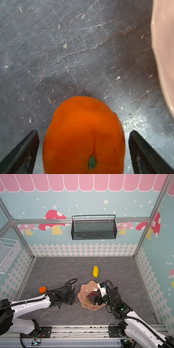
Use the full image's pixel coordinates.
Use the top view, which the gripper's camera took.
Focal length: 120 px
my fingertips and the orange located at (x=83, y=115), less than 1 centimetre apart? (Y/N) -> N
